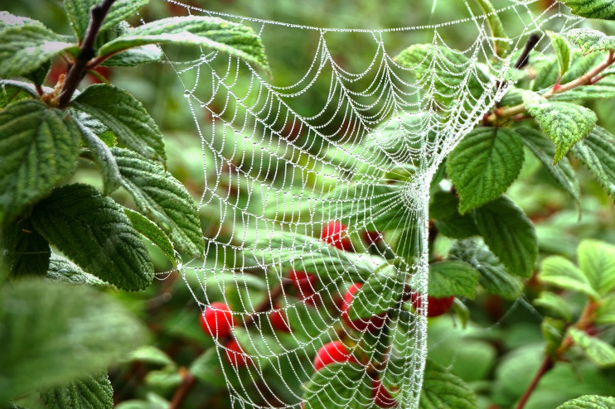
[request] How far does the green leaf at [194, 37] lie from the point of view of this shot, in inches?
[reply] 9.5 inches
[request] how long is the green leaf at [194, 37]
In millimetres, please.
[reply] 45 millimetres
